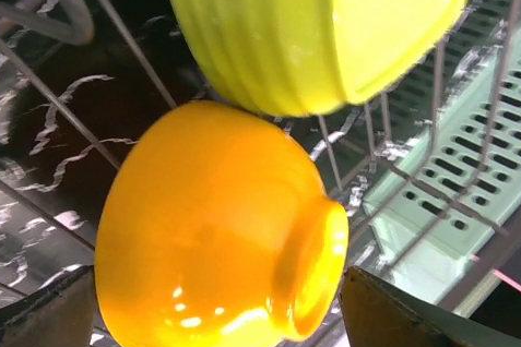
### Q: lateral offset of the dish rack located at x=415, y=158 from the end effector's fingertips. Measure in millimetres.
right: 166 millimetres

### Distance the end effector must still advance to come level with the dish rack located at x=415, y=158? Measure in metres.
0.185 metres

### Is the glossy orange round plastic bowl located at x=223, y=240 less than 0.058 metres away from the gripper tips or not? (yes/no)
yes

